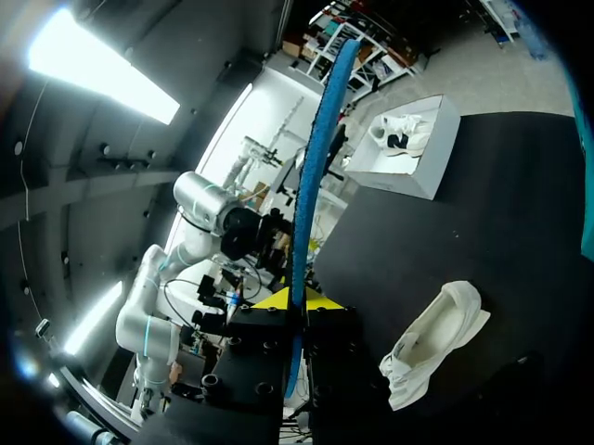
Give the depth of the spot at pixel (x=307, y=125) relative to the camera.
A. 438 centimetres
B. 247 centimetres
A
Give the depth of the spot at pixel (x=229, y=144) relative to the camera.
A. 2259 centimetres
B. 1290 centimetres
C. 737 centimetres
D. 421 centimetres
D
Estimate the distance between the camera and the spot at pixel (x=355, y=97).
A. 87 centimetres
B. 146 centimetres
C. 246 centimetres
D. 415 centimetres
D
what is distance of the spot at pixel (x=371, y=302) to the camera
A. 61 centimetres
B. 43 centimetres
B
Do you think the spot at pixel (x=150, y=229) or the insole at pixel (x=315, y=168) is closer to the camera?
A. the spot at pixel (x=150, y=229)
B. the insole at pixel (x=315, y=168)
B
